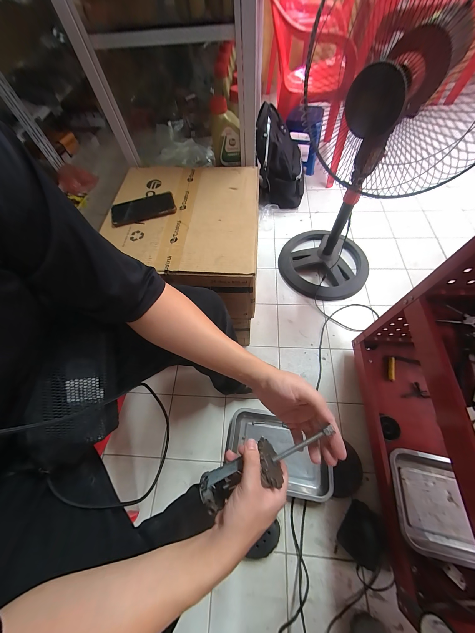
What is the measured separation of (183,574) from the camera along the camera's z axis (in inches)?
8.73

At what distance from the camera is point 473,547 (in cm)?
53.2

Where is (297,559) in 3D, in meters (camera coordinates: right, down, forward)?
(0.166, 0.674, 0.601)

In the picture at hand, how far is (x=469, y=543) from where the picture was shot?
0.537 metres

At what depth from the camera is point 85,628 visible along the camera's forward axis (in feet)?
0.622

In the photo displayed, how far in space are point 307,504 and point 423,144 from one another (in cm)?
96.1

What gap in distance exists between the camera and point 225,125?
0.588m

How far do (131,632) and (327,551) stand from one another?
0.656 metres

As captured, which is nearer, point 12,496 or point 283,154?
point 12,496

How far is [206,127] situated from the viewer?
33.40 inches

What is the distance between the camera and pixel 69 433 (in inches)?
11.34

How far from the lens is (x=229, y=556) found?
0.227m

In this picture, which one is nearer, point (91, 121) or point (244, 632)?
point (244, 632)

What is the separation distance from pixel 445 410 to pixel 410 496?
0.321m

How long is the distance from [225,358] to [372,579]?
2.486ft

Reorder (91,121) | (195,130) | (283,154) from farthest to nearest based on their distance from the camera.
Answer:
(91,121) → (283,154) → (195,130)

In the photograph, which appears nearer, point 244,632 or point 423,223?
point 244,632

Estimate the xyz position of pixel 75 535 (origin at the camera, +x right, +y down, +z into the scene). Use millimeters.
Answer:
(-207, 280, 277)

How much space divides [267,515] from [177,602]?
11.2cm

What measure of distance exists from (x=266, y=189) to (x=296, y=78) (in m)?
0.607

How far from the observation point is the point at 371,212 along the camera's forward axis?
4.049ft

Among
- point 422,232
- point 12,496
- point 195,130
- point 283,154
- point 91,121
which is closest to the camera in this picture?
point 12,496

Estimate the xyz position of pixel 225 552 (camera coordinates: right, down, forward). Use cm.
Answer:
(-1.3, 24.9, 22.9)
